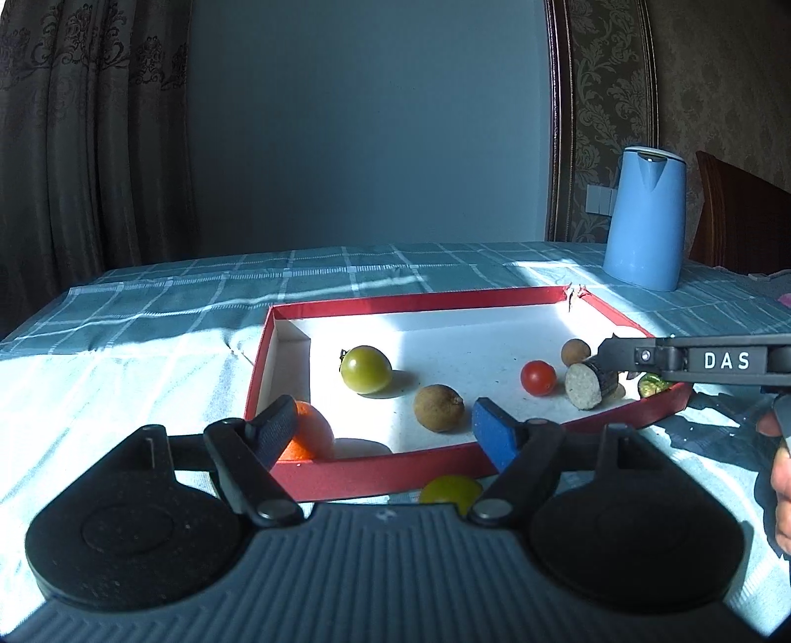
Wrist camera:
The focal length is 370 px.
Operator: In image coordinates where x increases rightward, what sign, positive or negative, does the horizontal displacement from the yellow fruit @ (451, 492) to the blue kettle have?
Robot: positive
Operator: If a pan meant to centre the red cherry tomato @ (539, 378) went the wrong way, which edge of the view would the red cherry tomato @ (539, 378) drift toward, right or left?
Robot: right
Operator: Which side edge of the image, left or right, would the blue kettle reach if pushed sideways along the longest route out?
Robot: left
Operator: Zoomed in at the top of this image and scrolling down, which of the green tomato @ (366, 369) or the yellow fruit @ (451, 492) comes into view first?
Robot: the green tomato
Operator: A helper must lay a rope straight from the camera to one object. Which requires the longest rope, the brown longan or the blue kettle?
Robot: the blue kettle
